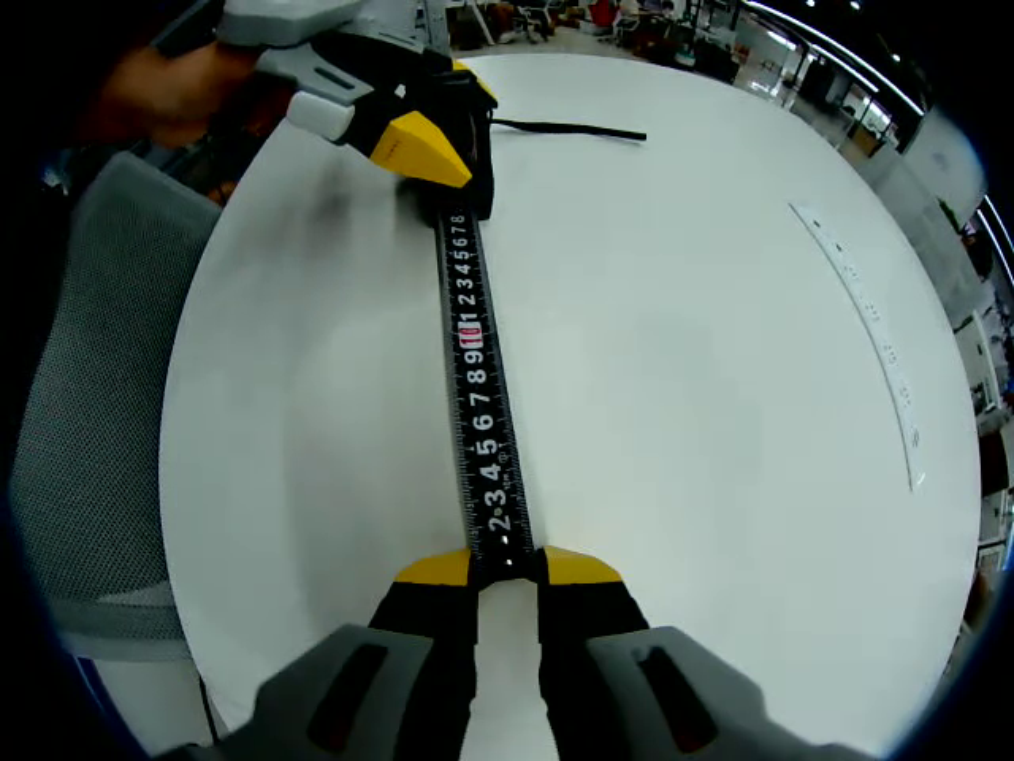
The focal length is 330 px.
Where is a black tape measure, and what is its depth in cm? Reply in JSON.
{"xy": [495, 508], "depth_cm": 11.4}
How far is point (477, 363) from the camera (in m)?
0.133
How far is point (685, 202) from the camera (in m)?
0.191
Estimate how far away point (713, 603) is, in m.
0.111
